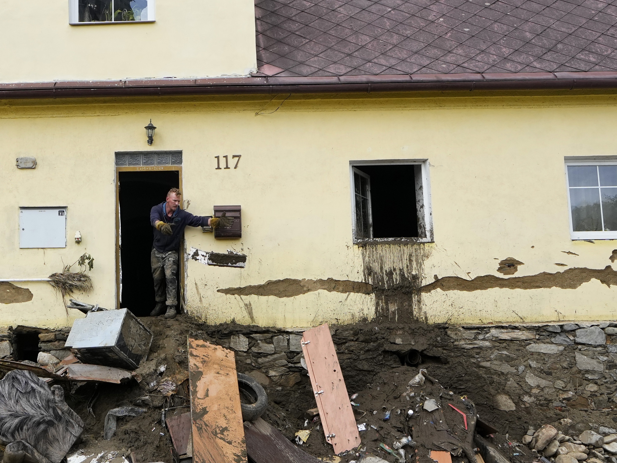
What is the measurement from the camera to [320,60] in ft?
29.6

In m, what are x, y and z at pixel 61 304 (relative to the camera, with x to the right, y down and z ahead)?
(-2.76, 0.82, 8.14)

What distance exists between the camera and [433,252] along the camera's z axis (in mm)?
8886

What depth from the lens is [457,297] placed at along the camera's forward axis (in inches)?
349

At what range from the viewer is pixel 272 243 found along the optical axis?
338 inches

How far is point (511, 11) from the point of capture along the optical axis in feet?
33.6

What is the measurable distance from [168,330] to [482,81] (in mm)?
4411

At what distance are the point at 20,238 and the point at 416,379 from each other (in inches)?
177

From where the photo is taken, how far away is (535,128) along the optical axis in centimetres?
928

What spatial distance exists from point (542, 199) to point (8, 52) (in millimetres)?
6292

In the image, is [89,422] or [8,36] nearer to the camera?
[89,422]

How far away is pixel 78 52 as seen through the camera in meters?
8.52

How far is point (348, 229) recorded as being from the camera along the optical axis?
28.7 ft

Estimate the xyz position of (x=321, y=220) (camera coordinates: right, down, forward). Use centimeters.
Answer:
(11, -12, 873)

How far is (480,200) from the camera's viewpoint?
903 centimetres

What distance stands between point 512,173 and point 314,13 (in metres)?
3.11

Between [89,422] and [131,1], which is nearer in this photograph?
[89,422]

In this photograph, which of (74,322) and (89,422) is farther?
(74,322)

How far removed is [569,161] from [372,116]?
229cm

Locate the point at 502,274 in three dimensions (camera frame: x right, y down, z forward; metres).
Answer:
(2.07, 0.48, 8.97)

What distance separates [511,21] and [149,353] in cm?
611
